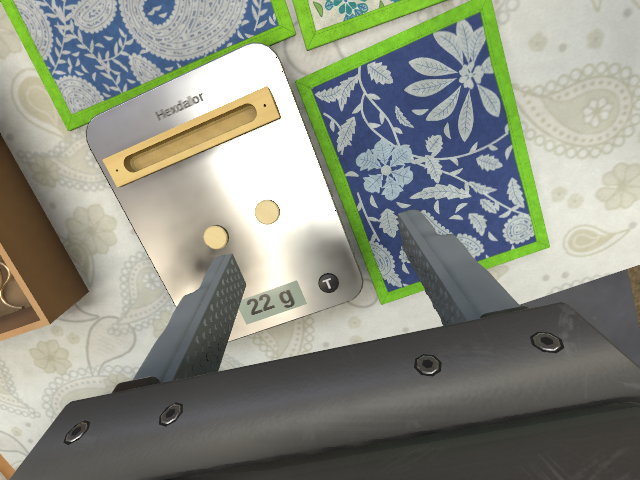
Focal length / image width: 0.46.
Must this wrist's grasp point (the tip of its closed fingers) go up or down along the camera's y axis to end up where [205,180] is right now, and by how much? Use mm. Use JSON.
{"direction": "up", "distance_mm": 54}

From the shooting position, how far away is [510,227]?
0.881 ft

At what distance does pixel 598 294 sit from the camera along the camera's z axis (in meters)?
1.06

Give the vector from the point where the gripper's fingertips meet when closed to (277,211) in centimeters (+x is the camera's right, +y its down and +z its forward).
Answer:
(-3.3, -2.8, 9.6)

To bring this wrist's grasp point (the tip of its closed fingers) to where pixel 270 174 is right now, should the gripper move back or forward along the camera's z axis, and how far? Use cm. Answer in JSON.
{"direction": "forward", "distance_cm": 9.5}

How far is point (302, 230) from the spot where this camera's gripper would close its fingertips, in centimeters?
10.7

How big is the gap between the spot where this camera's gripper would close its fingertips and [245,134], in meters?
0.14

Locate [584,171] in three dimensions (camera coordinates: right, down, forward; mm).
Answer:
(221, -57, 257)

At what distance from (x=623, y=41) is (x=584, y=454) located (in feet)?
1.08

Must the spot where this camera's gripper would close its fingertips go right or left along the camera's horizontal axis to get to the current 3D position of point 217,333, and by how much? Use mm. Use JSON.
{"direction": "left", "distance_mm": 38}

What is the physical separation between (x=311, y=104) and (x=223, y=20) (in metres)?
0.09

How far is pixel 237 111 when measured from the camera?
231mm

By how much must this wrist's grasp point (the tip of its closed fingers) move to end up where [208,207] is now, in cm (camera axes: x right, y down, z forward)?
(-9.2, -3.2, 10.4)

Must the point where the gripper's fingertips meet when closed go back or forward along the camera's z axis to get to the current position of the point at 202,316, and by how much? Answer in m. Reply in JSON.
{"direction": "back", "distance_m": 0.042}

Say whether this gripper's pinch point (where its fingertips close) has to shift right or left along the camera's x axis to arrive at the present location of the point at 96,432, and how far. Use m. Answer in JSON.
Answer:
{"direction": "left", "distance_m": 0.043}

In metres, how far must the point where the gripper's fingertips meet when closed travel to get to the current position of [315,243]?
0.11

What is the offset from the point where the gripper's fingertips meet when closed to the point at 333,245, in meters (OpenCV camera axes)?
(0.012, -0.001, 0.108)

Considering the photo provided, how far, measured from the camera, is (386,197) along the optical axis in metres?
0.27

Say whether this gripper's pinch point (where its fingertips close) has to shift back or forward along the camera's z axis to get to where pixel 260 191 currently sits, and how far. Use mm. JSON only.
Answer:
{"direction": "forward", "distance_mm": 99}

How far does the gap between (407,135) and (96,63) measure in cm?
25.9
